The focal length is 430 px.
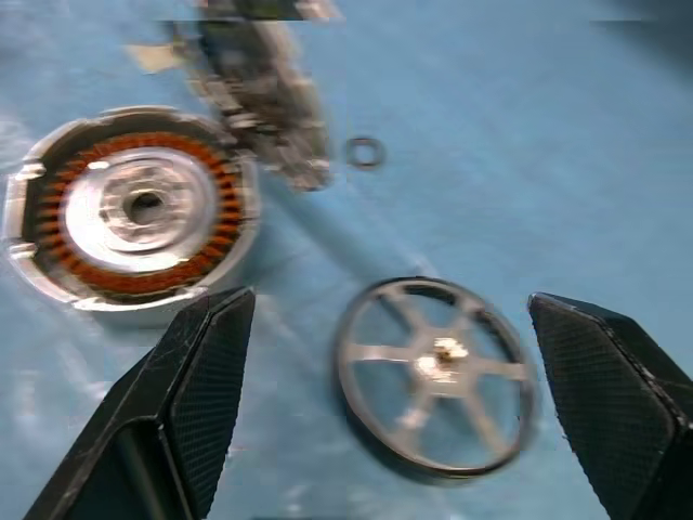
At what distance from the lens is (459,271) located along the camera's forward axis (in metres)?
0.214

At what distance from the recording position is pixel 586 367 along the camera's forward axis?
80 millimetres

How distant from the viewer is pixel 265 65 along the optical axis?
0.442ft

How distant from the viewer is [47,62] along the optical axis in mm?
238

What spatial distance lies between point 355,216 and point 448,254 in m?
0.051

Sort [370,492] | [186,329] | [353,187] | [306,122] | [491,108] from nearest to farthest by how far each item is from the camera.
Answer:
[186,329], [306,122], [370,492], [353,187], [491,108]

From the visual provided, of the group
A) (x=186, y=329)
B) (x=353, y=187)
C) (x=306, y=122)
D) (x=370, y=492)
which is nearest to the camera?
(x=186, y=329)

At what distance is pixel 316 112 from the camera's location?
0.449 feet

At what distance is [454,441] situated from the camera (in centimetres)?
17.2

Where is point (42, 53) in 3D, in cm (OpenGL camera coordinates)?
(-16.9, 11.8, -24.0)

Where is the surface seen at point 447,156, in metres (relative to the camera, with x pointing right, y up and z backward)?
(0.061, 0.059, -0.244)

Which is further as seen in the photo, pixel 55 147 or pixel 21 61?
pixel 21 61

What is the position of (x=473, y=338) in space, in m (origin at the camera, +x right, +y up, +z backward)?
(0.060, -0.035, -0.193)

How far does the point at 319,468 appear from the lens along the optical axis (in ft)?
0.546

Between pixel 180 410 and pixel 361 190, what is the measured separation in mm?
179

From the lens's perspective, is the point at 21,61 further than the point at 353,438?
Yes

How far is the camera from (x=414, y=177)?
236mm

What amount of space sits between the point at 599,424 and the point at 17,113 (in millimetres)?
278

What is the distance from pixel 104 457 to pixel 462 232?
0.199 metres

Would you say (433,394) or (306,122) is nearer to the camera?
(306,122)

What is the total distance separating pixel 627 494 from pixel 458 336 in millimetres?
123

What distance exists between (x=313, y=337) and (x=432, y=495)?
0.258ft

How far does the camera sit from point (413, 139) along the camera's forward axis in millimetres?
246
